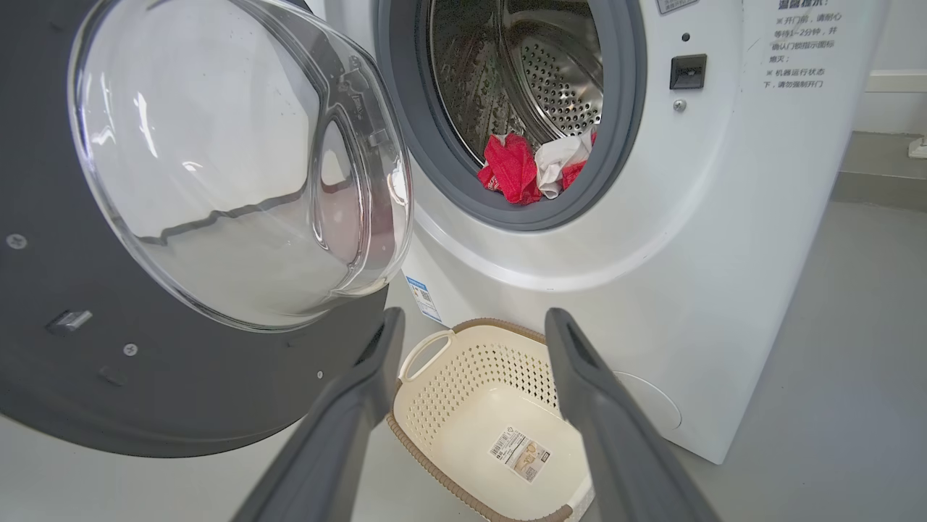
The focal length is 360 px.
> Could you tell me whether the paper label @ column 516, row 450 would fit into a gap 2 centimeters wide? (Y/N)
N
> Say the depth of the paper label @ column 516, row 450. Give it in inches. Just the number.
21.5
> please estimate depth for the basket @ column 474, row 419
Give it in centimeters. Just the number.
60.9
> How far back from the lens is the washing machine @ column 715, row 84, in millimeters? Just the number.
235
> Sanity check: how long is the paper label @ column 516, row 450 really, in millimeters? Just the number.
79
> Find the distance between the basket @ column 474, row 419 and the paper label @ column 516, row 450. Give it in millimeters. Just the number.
92
